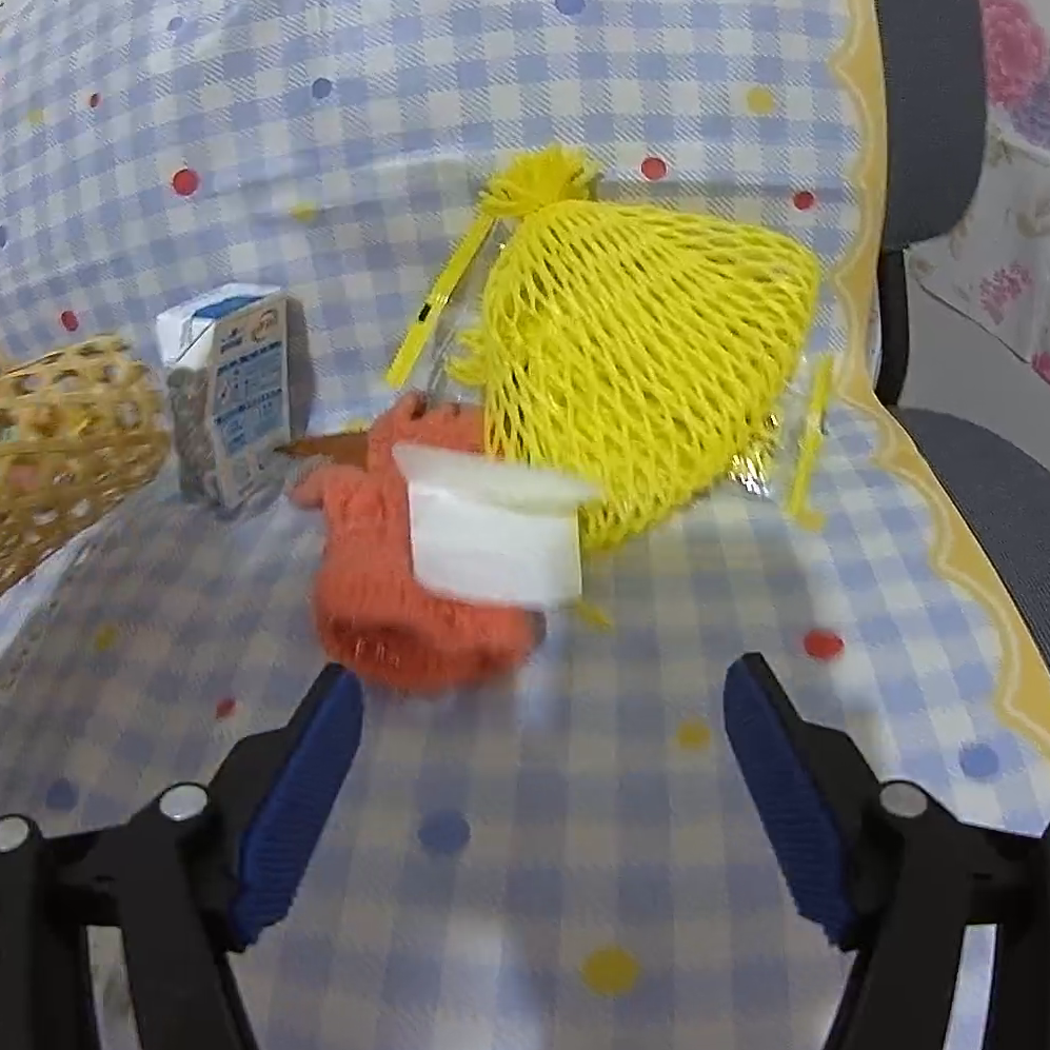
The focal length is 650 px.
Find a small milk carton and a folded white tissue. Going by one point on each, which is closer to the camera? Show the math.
Small milk carton: at (237, 403), depth ≈ 30.9 cm
Folded white tissue: at (495, 540), depth ≈ 20.9 cm
Depths: 20.9 < 30.9
Closer: folded white tissue
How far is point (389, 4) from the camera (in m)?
0.25
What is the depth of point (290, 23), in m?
0.25
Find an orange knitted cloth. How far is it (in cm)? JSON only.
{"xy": [395, 603], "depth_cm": 19.8}
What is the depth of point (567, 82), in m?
0.27
